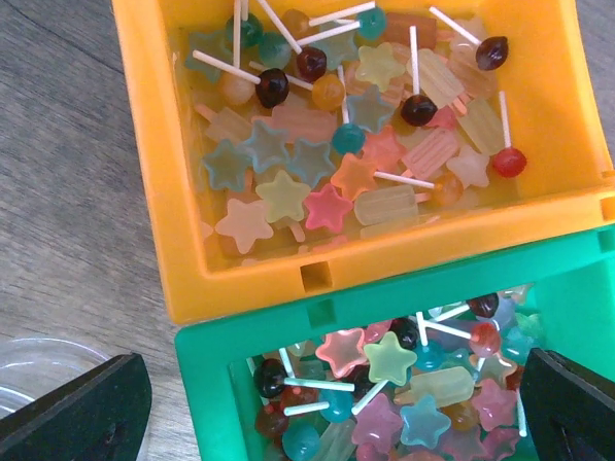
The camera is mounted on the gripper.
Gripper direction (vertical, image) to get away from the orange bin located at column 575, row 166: down.
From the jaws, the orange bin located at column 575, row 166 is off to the right as seen in the photo.
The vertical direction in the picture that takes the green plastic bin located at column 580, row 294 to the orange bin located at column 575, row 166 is up.
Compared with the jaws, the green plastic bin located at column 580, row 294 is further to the right in the image.
